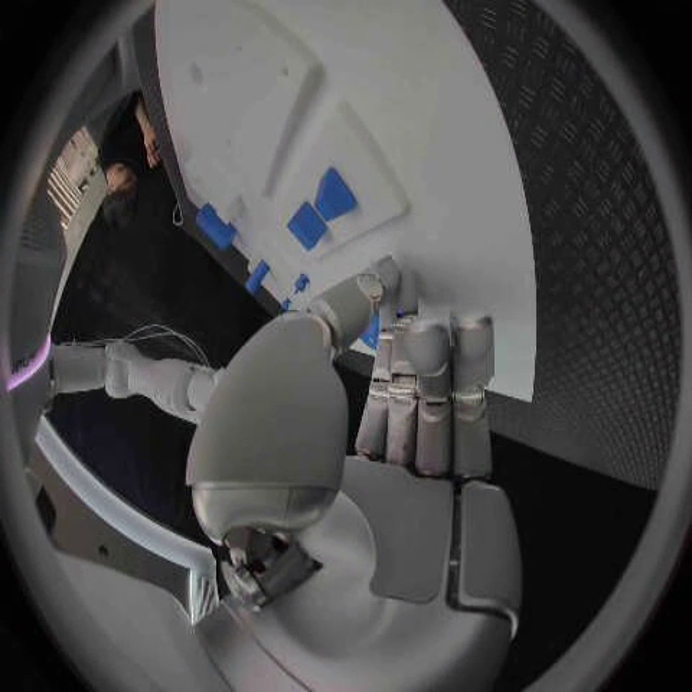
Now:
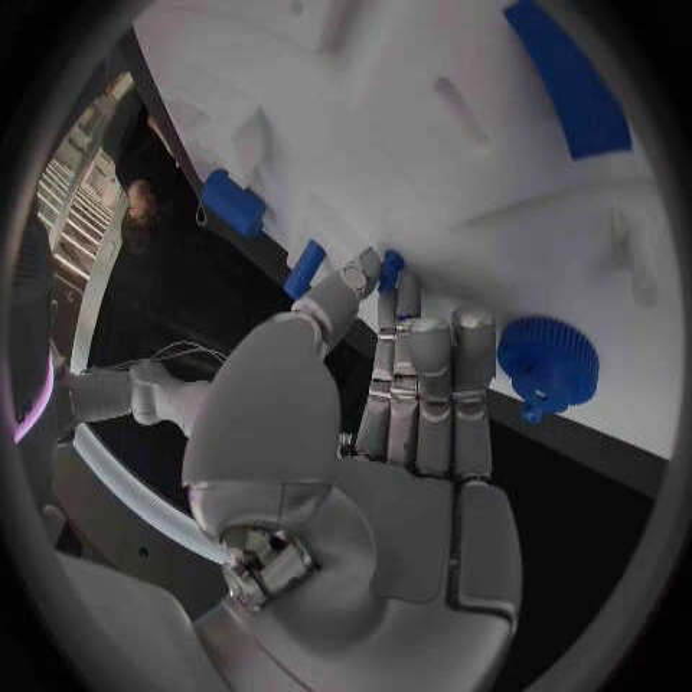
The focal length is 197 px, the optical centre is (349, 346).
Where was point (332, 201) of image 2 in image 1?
[272, 241]
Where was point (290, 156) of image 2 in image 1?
[253, 218]
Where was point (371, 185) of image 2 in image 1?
[286, 240]
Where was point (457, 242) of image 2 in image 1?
[321, 266]
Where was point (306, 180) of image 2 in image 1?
[260, 230]
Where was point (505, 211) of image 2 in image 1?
[329, 254]
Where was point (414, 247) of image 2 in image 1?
[308, 267]
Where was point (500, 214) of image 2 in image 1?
[329, 255]
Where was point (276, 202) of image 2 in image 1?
[243, 232]
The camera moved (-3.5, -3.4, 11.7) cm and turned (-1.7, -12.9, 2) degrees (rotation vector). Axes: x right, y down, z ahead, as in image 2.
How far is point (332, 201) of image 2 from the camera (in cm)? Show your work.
Same point in image 1: (272, 241)
Lens distortion: too large to triangulate
Estimated depth ≈ 10.3 cm
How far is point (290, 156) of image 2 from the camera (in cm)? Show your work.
Same point in image 1: (253, 218)
Lens distortion: too large to triangulate
Estimated depth ≈ 8.6 cm
